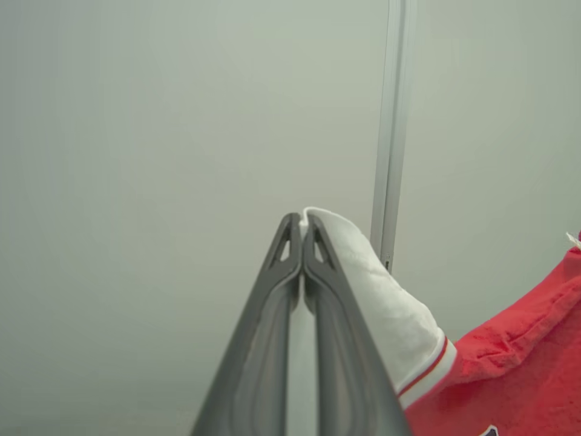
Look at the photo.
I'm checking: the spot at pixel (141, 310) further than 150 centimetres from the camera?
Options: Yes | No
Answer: No
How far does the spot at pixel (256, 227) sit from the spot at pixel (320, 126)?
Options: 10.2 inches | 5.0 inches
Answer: 10.2 inches
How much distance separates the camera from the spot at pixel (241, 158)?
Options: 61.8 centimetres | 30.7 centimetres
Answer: 61.8 centimetres
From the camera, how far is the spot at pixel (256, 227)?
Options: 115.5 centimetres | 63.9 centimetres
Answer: 63.9 centimetres
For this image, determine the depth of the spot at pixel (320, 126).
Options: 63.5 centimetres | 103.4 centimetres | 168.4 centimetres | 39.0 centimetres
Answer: 63.5 centimetres
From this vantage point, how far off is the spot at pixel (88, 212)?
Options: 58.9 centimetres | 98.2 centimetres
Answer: 58.9 centimetres
